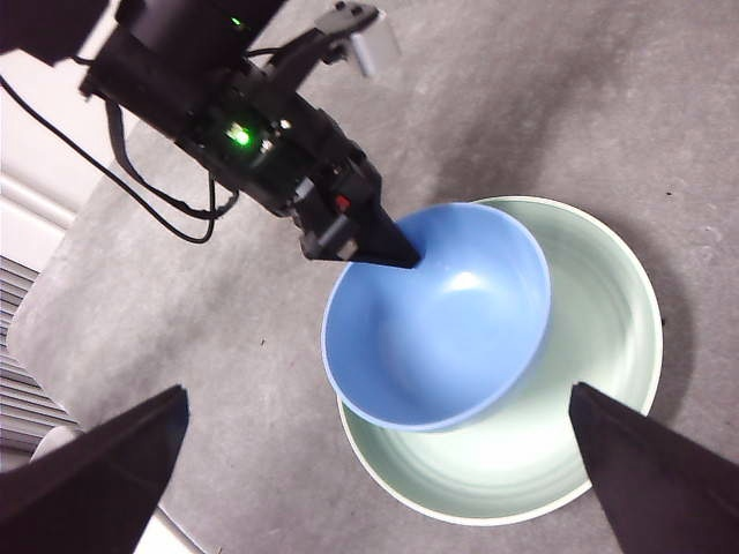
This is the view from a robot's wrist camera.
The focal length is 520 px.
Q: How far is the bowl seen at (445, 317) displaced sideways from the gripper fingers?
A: It comes to 4.3cm to the right.
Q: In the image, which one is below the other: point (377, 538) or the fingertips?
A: Point (377, 538) appears below the fingertips in the image.
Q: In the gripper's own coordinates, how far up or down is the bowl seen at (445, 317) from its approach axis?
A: Go 7.6cm down.
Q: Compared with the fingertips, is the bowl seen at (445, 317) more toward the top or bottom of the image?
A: The bowl seen at (445, 317) is closer to the top edge than the fingertips.
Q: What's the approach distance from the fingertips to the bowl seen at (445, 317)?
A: 20.1cm more.
